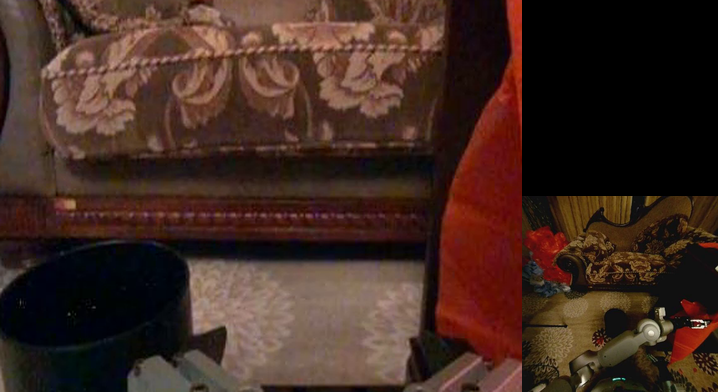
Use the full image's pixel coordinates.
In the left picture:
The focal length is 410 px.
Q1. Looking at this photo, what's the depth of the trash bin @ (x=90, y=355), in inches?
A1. approx. 16.4 inches

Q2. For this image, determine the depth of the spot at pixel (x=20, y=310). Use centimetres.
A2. approx. 52.6 centimetres

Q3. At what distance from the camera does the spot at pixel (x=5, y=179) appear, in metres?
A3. approx. 1.101 metres

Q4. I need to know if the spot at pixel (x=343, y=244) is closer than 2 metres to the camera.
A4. yes

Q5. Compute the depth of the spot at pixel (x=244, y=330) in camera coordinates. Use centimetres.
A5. approx. 90.9 centimetres

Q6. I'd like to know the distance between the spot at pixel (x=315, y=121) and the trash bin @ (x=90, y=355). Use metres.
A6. approx. 0.614 metres

